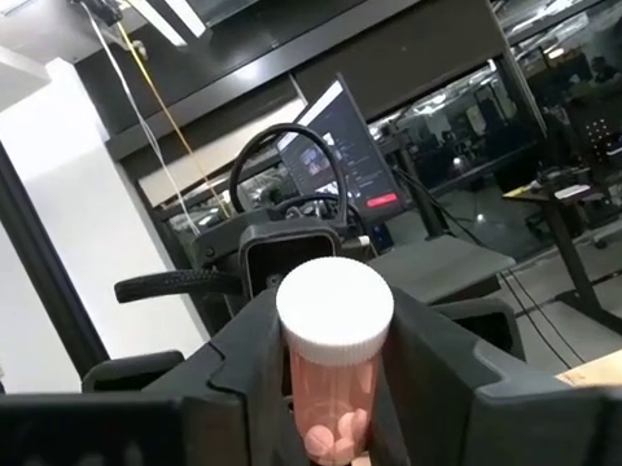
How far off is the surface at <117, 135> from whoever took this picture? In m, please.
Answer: 3.439 m.
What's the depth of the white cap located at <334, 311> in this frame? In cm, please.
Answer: 9.4 cm.
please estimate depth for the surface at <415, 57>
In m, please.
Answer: 3.273 m.
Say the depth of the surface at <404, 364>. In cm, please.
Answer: 8.4 cm.
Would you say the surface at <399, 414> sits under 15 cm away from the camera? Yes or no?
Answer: Yes.
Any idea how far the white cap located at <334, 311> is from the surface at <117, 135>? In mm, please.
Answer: 3814 mm.
